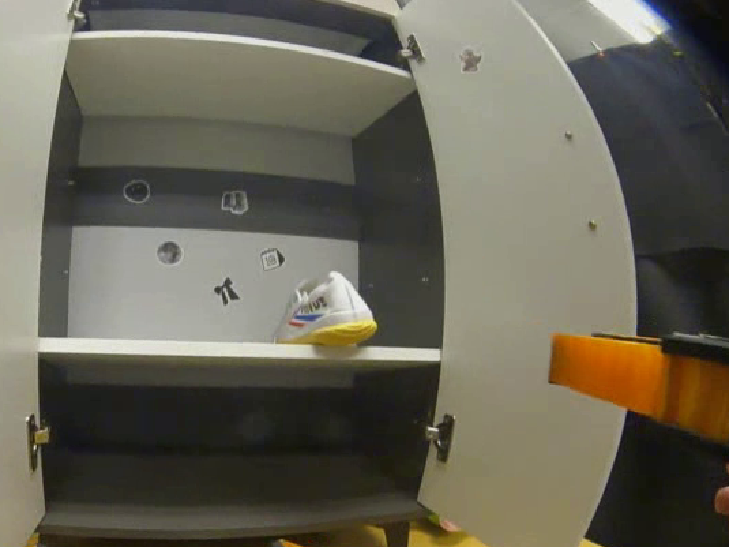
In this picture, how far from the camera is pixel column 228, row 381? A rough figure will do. 60 centimeters
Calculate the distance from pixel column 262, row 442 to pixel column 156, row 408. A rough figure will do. 18 centimeters
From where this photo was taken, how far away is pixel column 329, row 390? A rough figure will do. 67 centimeters
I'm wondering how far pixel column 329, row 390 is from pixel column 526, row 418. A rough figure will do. 38 centimeters
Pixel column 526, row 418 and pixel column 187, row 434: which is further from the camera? pixel column 187, row 434
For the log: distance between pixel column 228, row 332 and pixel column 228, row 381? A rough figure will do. 9 centimeters
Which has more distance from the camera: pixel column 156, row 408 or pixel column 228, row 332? pixel column 228, row 332
